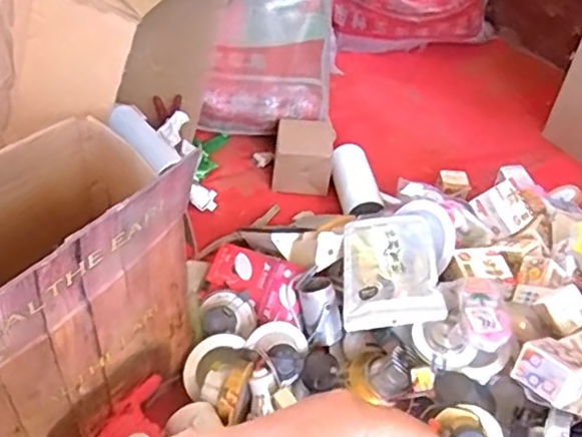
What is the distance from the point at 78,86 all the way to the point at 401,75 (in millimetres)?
1006

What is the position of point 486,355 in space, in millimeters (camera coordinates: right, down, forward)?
(261, 183, 834)

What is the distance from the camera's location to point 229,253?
3.338ft

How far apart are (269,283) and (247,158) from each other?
404mm

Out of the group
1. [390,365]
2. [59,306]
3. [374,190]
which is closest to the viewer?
[59,306]

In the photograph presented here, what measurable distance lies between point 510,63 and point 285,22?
731mm

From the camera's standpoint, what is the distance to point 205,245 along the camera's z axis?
112.9 centimetres

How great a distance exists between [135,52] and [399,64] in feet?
2.619

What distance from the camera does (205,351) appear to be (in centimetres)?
88.4

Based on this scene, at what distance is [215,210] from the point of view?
117.1 cm

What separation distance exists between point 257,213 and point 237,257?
8.17 inches

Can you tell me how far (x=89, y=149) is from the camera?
0.815 meters

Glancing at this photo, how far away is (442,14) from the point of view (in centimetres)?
155.6

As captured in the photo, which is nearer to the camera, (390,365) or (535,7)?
(390,365)

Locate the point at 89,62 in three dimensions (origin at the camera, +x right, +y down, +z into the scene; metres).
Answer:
(-0.256, -0.198, 0.795)

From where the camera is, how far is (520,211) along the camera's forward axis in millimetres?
1074

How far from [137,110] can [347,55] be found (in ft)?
2.177

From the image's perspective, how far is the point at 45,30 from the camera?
0.800 meters

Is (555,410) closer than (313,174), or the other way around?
(555,410)

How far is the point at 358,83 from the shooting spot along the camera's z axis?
60.72 inches

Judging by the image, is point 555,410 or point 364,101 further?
point 364,101

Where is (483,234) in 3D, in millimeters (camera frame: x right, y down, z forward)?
(327, 26, 1061)

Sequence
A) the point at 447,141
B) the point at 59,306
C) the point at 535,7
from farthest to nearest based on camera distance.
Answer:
the point at 535,7 → the point at 447,141 → the point at 59,306
